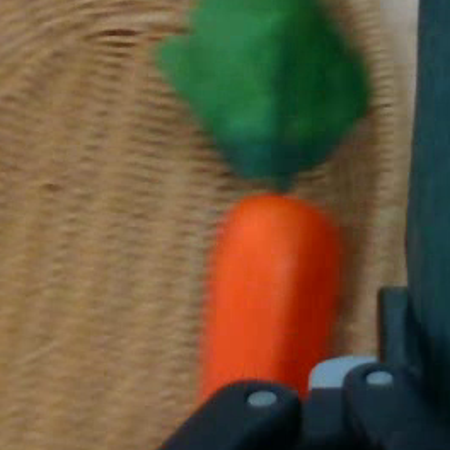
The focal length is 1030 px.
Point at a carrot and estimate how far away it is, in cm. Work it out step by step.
Pixel: (273, 304)
Endpoints: (208, 294), (337, 303)
Span in pixels = √((337 - 208)² + (303 - 294)²) = 129 px
Physical span ≈ 4.3 cm
Distance from the camera = focal length · physical span / span in pixels = 1030 · 4.3 / 129 = 34.3 cm
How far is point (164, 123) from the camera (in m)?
0.399
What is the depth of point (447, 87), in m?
0.166
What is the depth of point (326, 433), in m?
0.143
